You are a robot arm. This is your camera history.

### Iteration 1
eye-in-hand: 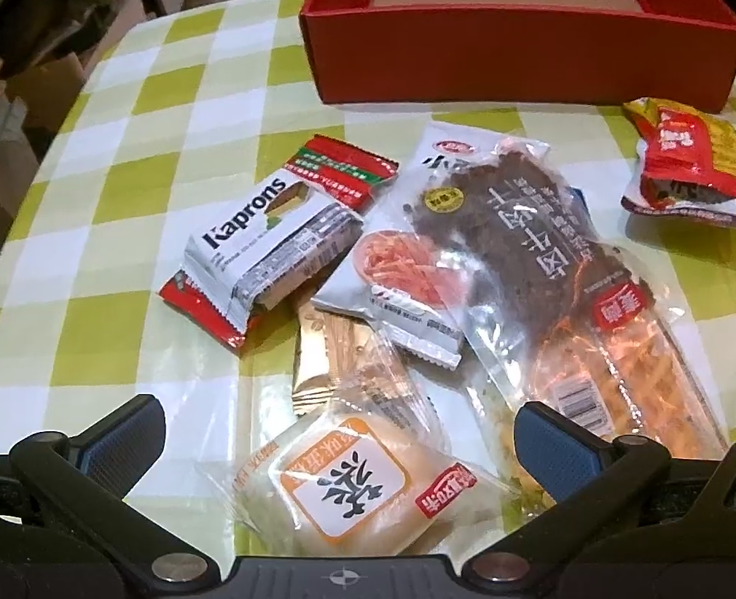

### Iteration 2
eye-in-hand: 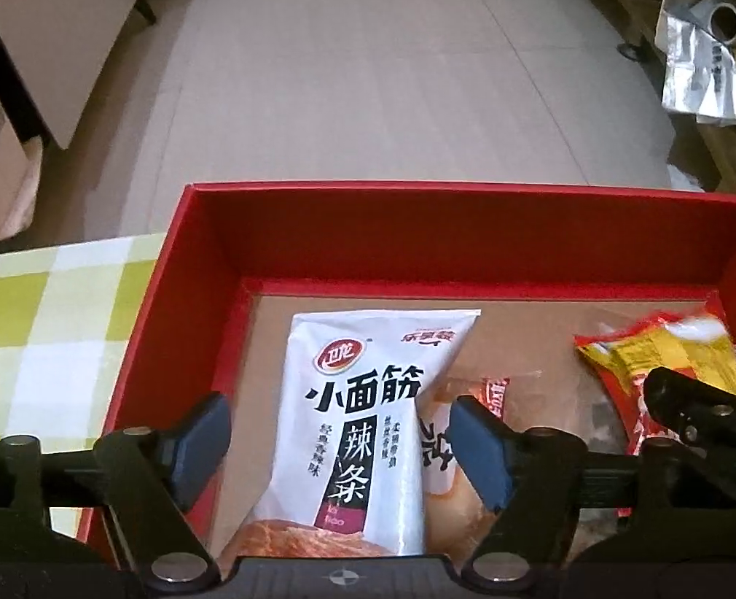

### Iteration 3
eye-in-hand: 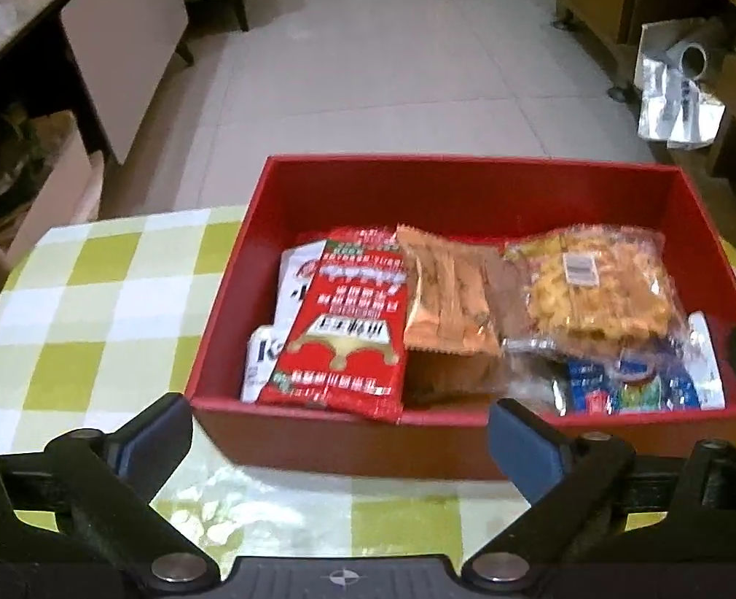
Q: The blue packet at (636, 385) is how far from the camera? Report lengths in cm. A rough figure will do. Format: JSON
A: {"answer_cm": 25}
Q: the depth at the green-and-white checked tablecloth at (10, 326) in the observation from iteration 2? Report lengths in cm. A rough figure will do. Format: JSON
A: {"answer_cm": 28}
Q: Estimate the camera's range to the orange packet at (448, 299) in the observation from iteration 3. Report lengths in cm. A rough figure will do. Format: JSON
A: {"answer_cm": 26}
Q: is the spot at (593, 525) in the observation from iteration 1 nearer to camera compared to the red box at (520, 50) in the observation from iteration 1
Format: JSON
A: {"answer": true}
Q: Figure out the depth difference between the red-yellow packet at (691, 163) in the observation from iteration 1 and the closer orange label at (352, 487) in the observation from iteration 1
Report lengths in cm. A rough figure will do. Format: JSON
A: {"answer_cm": 7}
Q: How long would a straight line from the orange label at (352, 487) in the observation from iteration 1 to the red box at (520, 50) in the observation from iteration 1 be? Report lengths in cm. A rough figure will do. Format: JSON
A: {"answer_cm": 26}
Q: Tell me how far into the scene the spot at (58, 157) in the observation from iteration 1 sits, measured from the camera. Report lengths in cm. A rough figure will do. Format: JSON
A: {"answer_cm": 36}
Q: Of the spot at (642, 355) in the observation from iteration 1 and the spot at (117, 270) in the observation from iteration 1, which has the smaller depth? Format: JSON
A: {"answer": "spot at (642, 355) in the observation from iteration 1"}
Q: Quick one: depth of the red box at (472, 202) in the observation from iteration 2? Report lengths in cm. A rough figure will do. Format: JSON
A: {"answer_cm": 22}
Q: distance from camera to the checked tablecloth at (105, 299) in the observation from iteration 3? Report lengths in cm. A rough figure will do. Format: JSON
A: {"answer_cm": 36}
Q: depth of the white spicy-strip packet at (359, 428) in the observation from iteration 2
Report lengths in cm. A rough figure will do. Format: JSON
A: {"answer_cm": 16}
